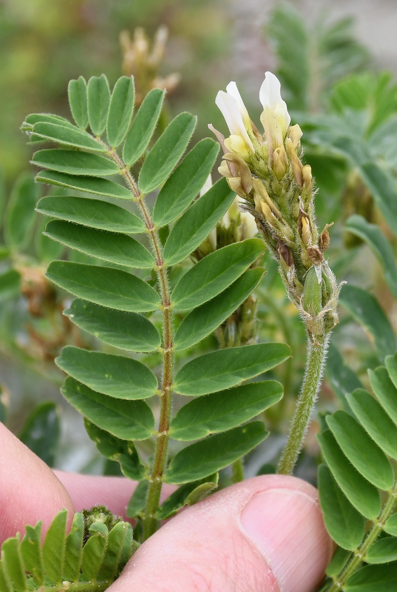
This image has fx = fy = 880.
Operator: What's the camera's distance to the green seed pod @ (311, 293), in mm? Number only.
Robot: 130
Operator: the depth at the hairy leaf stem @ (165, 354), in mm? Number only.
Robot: 142
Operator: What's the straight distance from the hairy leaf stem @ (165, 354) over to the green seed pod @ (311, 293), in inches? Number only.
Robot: 1
